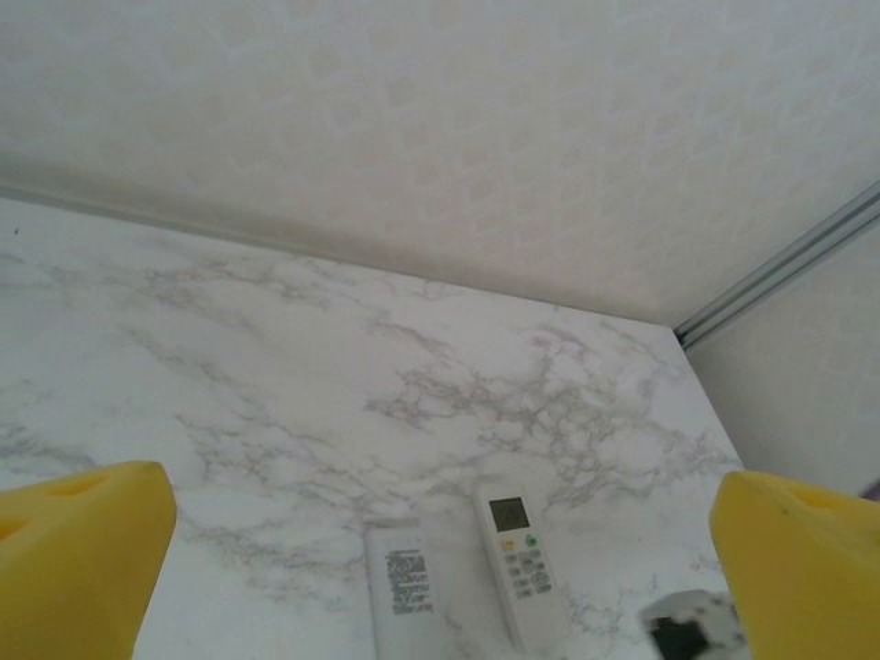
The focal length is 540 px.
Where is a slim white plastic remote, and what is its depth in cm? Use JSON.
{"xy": [407, 622], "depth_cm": 36.8}
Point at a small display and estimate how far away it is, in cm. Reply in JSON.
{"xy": [509, 512], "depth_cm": 46.9}
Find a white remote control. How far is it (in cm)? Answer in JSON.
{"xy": [532, 604], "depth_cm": 42.8}
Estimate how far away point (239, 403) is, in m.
0.420
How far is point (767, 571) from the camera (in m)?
0.080
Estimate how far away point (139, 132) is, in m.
0.423
